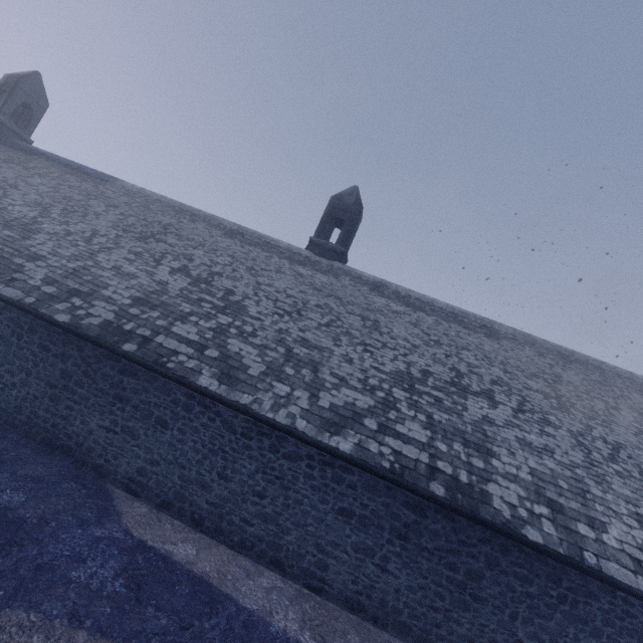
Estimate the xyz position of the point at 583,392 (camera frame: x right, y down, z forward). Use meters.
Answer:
(9.15, 2.48, 11.24)

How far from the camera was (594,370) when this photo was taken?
12719mm

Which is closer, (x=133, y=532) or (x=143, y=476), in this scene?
(x=133, y=532)

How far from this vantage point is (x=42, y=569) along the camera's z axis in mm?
4863

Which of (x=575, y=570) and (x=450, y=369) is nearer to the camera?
(x=575, y=570)

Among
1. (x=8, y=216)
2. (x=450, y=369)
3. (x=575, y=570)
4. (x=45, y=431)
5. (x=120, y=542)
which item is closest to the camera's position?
(x=120, y=542)

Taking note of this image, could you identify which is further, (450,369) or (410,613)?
(450,369)

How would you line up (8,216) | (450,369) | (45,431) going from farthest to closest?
(8,216) > (450,369) > (45,431)

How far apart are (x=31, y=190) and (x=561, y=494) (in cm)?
2072

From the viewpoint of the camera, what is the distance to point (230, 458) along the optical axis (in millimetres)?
7406

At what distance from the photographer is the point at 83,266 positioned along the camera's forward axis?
10.1 m

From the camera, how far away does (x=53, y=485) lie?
22.0 feet

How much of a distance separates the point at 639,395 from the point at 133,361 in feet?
55.8

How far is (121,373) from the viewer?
7.96m

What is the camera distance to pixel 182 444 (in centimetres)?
755

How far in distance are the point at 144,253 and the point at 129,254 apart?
49cm

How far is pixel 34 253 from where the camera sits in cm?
1005

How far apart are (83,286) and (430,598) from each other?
11.7 m

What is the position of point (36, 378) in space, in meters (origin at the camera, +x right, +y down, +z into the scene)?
(-7.18, 1.43, 8.10)

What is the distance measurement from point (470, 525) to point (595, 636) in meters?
2.92

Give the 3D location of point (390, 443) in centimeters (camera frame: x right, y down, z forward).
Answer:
(162, 287, 757)

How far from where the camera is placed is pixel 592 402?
10859mm

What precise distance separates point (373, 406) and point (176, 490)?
16.6ft
